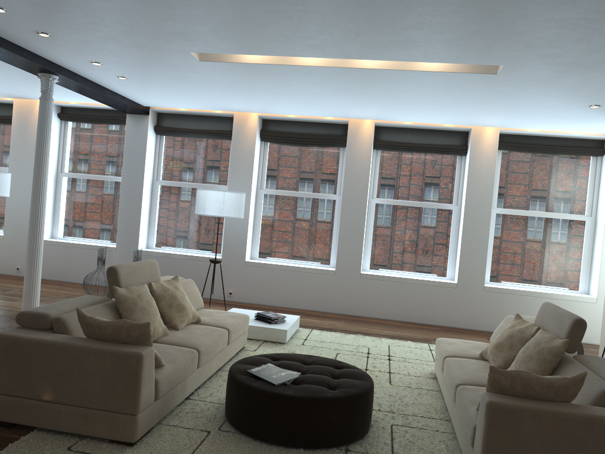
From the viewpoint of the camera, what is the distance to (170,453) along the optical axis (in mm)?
3082

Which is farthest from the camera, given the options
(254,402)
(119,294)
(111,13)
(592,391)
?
(111,13)

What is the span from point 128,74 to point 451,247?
5273 millimetres

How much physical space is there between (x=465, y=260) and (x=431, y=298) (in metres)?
0.75

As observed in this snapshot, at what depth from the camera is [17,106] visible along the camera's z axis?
29.4 feet

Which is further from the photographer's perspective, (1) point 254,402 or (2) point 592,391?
(1) point 254,402

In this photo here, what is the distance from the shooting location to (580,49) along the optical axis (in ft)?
13.7

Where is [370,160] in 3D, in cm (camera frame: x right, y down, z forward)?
(104, -102, 805)

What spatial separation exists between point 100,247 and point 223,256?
213 centimetres

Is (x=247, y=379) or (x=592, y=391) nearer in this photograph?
(x=592, y=391)

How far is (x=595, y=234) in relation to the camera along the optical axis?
782 centimetres

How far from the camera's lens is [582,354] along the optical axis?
12.4ft

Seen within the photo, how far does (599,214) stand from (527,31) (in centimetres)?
487

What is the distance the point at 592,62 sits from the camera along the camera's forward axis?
446cm

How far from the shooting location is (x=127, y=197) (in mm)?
8674

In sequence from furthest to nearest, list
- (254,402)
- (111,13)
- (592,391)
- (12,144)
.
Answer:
(12,144) → (111,13) → (254,402) → (592,391)

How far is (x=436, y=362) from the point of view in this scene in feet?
16.9

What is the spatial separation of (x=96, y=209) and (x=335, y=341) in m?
5.18

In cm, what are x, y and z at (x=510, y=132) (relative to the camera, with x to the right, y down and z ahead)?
(310, -142, 783)

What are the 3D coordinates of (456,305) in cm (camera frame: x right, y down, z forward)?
(231, 118, 787)

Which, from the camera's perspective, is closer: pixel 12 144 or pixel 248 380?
pixel 248 380

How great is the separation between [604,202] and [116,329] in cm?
713

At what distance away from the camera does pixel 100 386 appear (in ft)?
10.3
